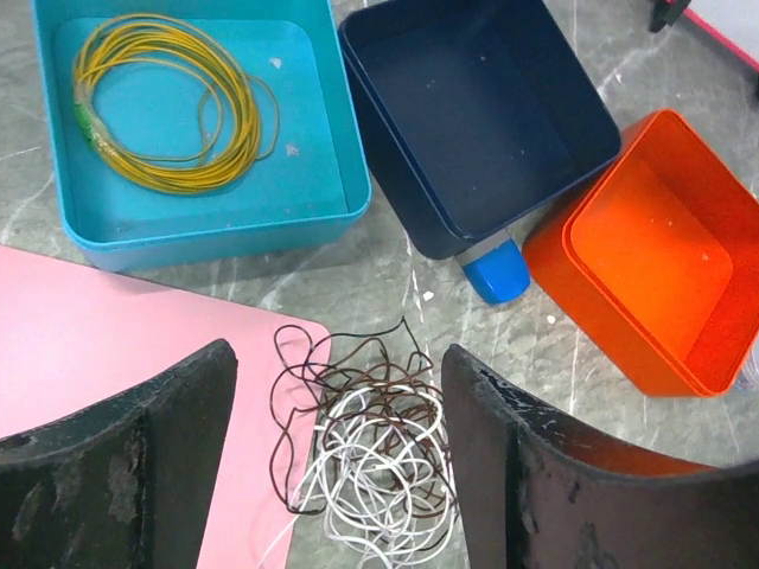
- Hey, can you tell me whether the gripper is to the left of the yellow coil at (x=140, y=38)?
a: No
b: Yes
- a
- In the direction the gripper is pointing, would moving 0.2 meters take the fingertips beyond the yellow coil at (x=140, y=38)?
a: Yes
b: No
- b
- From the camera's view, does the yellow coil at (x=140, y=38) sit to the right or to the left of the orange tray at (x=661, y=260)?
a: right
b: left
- b
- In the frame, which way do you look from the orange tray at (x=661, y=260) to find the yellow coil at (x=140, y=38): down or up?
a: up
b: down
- a
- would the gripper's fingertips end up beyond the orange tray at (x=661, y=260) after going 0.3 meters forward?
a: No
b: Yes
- b
